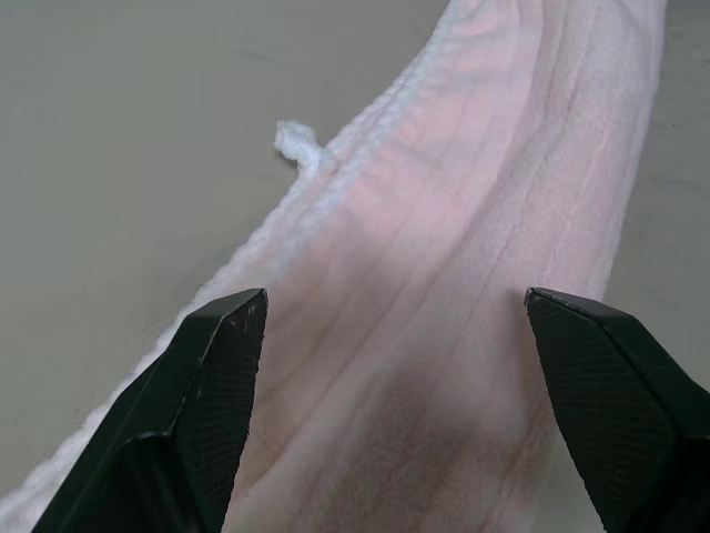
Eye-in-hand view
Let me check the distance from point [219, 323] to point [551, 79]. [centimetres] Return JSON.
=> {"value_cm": 15}
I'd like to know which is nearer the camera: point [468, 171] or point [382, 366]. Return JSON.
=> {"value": "point [382, 366]"}
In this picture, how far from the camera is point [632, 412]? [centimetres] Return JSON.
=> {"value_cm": 7}
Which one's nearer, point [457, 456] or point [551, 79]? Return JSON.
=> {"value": "point [457, 456]"}
